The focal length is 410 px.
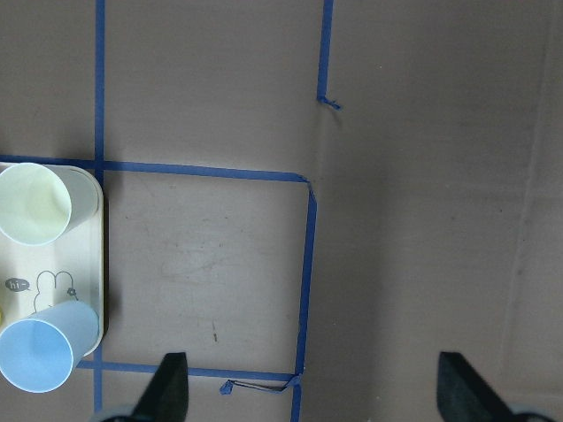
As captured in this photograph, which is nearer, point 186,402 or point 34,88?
point 186,402

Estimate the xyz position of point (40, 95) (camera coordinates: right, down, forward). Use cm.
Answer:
(-26.3, -12.6, 44.9)

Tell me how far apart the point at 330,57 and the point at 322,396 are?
39.2 cm

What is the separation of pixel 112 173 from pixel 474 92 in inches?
16.03

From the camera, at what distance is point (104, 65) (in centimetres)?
44.4

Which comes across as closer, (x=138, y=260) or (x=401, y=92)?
(x=401, y=92)

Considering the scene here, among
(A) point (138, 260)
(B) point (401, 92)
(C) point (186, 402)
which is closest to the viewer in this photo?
(C) point (186, 402)

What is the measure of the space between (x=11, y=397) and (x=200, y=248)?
301mm

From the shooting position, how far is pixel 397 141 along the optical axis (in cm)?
45.2

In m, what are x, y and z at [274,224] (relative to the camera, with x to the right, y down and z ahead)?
(-0.008, 0.015, 0.466)

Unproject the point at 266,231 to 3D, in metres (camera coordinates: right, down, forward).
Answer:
(-0.017, 0.023, 0.467)

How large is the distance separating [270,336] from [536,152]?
36.5 cm

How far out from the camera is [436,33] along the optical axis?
43.6 cm

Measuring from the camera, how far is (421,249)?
46.8 cm

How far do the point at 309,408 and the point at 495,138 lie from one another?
380 millimetres

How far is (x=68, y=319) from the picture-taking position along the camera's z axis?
1.390 feet

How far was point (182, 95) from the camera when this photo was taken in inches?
17.62

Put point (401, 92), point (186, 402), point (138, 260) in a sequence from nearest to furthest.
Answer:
1. point (186, 402)
2. point (401, 92)
3. point (138, 260)

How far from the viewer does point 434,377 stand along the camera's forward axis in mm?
489

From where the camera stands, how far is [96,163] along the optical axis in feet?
1.510

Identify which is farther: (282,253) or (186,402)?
(282,253)

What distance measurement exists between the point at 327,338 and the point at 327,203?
0.160m

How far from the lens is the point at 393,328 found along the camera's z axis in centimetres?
48.1
